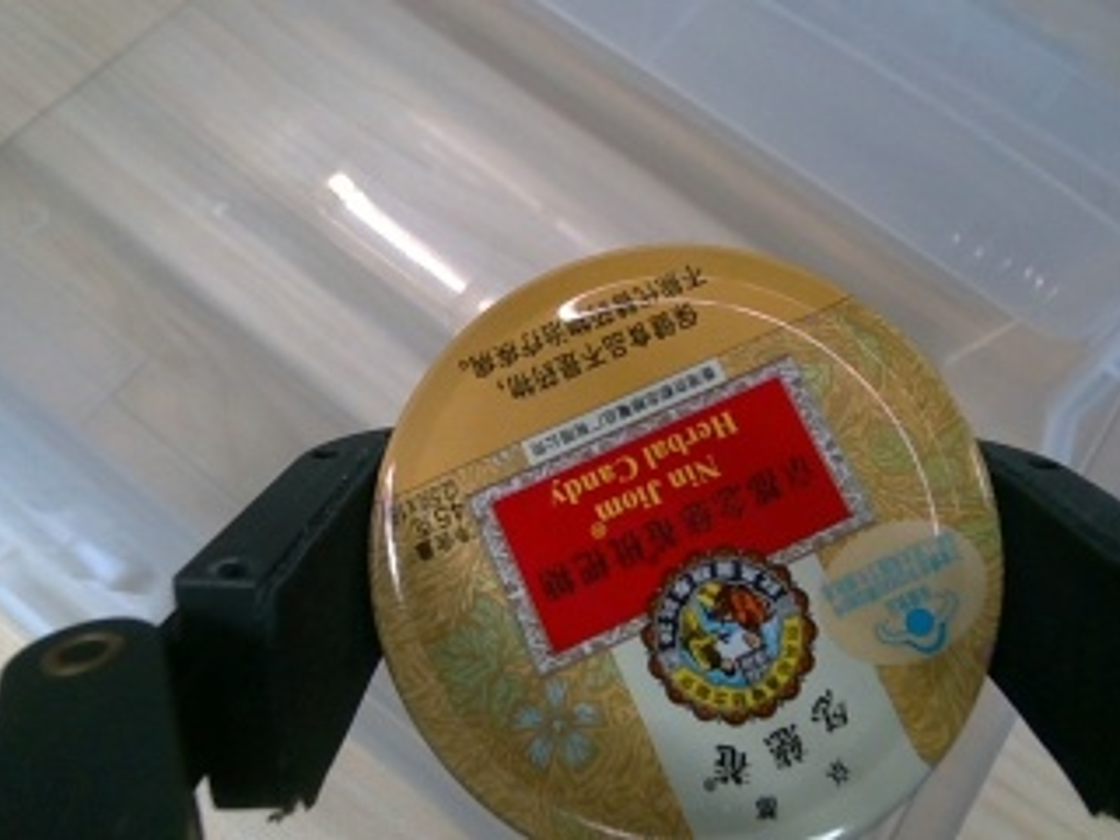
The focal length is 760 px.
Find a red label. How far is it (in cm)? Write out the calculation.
Pixel: (715, 481)
Edge pixels: (522, 579), (815, 444)
Size in the image = √((815 - 522)² + (579 - 444)²) = 323 px
True size ≈ 3.4 cm
Distance = focal length · true size / size in the image = 760 · 3.4 / 323 = 8.0 cm
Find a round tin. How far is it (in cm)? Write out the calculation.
Pixel: (691, 544)
Edge pixels: (376, 540), (999, 540)
Size in the image = 999 - 376 = 623 px
True size ≈ 6.6 cm
Distance = focal length · true size / size in the image = 760 · 6.6 / 623 = 8.1 cm
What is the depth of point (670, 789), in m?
0.074
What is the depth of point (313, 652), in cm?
7.1
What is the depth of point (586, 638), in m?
0.077
